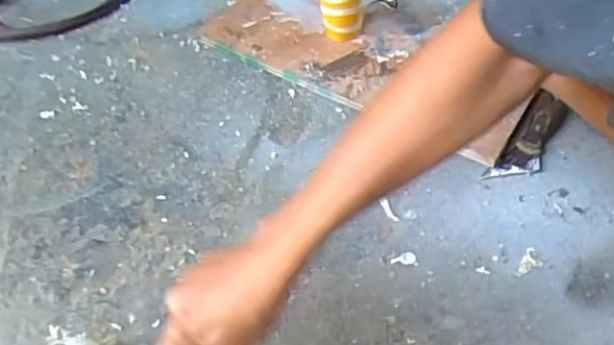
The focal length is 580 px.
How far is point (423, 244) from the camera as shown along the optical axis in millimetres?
648

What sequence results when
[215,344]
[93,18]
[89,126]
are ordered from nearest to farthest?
1. [215,344]
2. [89,126]
3. [93,18]

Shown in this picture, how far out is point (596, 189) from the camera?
0.670m

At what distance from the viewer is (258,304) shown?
0.430 metres

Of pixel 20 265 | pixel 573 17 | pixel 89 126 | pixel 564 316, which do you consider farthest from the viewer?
pixel 89 126

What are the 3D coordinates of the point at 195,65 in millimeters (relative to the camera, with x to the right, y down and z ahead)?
(-157, -156, 868)

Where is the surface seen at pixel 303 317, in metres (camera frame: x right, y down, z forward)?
(-0.001, 0.146, 0.614)

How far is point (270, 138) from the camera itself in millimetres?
768

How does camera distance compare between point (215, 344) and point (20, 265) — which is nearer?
point (215, 344)

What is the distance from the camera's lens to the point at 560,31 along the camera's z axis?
28.7cm

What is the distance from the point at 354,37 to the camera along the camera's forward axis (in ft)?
2.746

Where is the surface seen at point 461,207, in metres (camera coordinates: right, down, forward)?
(0.182, 0.042, 0.673)

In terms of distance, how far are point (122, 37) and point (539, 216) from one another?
659mm

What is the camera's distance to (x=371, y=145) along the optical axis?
1.226 feet

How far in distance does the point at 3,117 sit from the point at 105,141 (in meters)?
0.160

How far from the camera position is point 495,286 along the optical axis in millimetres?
609

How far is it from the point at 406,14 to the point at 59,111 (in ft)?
1.656

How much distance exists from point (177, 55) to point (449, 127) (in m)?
0.614

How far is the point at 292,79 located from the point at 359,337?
374 millimetres

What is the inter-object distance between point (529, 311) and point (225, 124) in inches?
17.44

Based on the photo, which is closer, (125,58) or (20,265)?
(20,265)

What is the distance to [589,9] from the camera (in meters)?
0.262

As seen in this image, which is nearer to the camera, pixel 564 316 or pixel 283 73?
pixel 564 316
